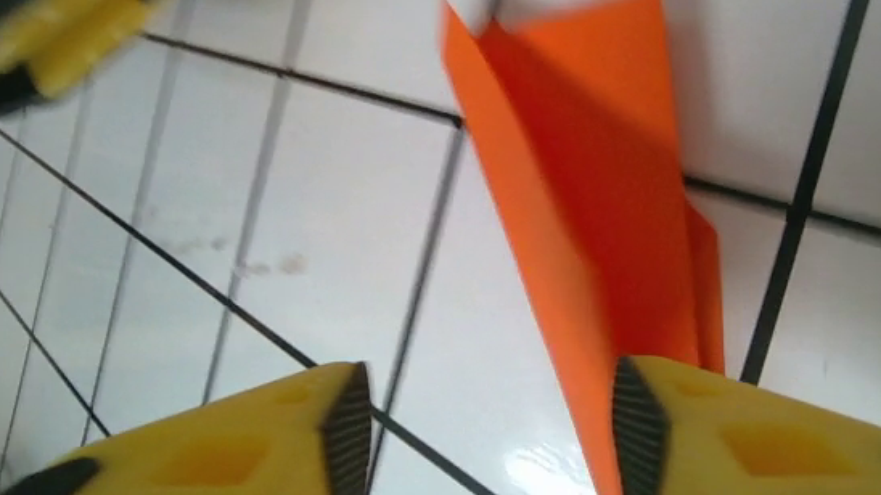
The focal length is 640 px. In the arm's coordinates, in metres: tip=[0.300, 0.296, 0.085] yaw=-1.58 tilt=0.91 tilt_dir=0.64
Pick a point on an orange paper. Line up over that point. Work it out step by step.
Orange paper: pixel (566, 95)
Where the gripper would land: (677, 353)
Error right in the picture ≈ -0.025 m
Error up in the picture ≈ 0.068 m
Picture right, in the arm's axes = (cos(yaw), sin(yaw)) = (cos(-1.58), sin(-1.58)) = (-0.009, -1.000)
Picture up, in the arm's axes = (-sin(yaw), cos(yaw)) = (1.000, -0.009)
Move = error right × picture right + error up × picture up = -0.025 × (-0.009, -1.000) + 0.068 × (1.000, -0.009) = (0.068, 0.024) m
New position = tip + move = (0.300, 0.296) + (0.068, 0.024) = (0.368, 0.320) m
Length of the move = √(0.068² + 0.024²) = 0.072 m
Already lined up (within 0.02 m)? 0.072 ≥ 0.02, so no
